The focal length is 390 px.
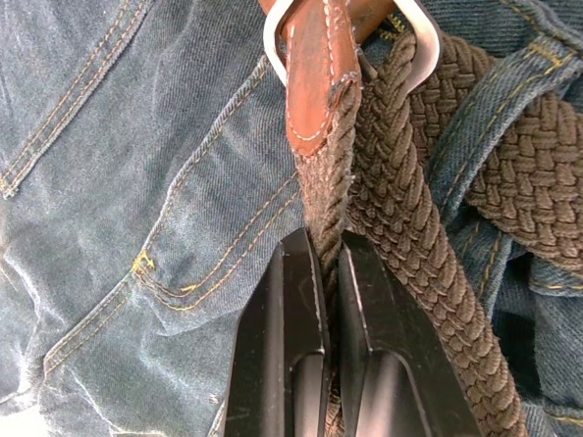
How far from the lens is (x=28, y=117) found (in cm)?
20.3

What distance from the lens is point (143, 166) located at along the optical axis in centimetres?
17.5

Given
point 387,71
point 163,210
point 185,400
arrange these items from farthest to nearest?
1. point 185,400
2. point 163,210
3. point 387,71

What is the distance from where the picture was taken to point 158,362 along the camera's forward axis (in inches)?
8.18

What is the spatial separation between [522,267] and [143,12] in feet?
0.514

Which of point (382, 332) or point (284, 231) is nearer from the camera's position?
point (382, 332)

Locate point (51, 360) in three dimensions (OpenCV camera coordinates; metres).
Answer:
(-0.152, 0.090, 0.244)

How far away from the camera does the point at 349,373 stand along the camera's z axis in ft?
0.223

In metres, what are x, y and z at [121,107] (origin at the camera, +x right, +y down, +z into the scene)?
(-0.076, -0.050, 0.172)

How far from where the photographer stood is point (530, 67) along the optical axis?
0.275 ft

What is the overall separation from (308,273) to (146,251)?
0.135 m

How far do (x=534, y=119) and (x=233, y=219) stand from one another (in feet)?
0.340

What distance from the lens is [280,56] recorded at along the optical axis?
10.1 centimetres

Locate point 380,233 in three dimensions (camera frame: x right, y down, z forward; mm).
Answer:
(21, 4, 91)

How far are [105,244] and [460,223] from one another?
0.578 ft

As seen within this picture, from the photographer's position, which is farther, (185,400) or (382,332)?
(185,400)

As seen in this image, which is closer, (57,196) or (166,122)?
(166,122)

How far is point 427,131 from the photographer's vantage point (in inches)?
3.69

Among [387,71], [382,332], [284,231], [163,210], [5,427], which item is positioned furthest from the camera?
[5,427]

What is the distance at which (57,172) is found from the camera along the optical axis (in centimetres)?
20.7

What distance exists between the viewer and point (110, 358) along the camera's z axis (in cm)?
22.5

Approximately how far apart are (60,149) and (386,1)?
181 millimetres
